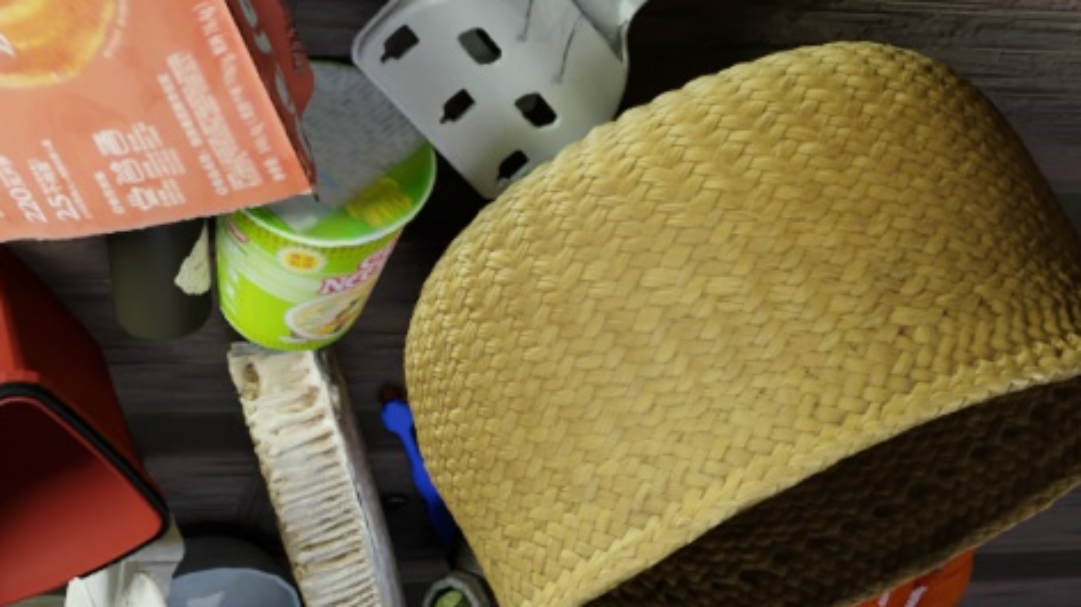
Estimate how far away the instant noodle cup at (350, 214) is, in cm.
93.3
